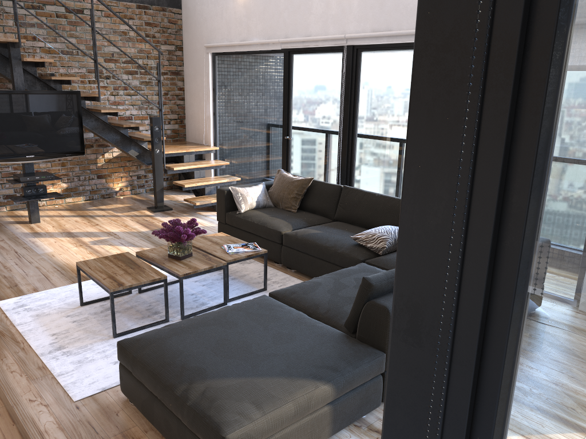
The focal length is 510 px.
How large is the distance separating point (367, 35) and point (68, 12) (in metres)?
3.27

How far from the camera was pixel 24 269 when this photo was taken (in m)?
4.53

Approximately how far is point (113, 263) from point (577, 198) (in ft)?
11.7

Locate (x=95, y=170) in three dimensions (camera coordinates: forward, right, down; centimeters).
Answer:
(710, -277, -80)

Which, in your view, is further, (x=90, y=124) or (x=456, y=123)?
(x=90, y=124)

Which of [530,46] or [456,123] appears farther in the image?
[456,123]

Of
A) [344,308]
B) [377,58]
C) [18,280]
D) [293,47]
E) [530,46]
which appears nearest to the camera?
[530,46]

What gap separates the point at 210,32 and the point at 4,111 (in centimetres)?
292

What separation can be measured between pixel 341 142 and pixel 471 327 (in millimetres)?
5053

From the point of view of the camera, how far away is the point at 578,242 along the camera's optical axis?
1.86 ft

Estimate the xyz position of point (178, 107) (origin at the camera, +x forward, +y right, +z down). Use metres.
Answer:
(7.74, -1.74, -1.84)

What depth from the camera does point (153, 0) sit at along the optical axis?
280 inches

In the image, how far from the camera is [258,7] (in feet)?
20.3

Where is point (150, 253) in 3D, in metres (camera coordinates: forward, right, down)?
(3.95, -1.11, 0.20)

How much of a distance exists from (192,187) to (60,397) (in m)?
4.18

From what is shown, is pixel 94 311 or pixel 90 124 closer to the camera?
pixel 94 311

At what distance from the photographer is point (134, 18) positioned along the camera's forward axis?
7002mm

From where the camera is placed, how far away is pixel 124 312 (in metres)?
3.73

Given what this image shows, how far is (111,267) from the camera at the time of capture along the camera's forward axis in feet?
11.9

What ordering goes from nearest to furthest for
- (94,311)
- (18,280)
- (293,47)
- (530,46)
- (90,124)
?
(530,46) < (94,311) < (18,280) < (293,47) < (90,124)

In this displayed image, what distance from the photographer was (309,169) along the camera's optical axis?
6.11 metres

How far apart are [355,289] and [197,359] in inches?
49.2

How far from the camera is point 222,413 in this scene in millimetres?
2063
